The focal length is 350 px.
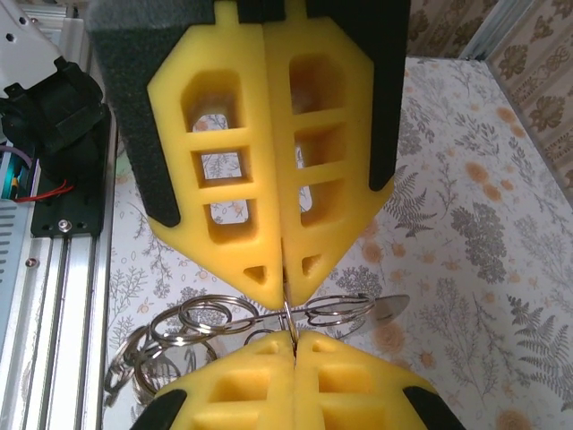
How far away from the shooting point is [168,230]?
68 millimetres

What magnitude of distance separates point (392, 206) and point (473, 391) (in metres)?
0.250

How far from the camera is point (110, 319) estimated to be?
0.367m

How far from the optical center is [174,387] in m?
0.065

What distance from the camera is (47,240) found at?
0.391 meters

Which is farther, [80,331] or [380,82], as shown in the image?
[80,331]

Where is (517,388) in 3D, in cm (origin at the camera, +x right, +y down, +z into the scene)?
(27.4, 20.9, 41.6)

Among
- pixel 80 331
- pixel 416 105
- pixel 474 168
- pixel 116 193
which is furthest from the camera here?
pixel 416 105

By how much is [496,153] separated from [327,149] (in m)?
0.642

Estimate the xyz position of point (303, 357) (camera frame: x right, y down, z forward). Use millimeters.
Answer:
(3, 30, 74)

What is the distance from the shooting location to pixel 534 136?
0.664 meters

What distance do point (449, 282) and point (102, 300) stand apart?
42.7 centimetres

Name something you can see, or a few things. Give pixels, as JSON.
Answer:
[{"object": "keyring", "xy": [235, 315]}]

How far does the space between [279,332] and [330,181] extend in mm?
40

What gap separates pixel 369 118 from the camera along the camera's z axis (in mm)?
68

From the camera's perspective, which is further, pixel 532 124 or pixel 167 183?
pixel 532 124

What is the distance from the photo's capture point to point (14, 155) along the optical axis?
17.08 inches

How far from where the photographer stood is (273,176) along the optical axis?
68 mm
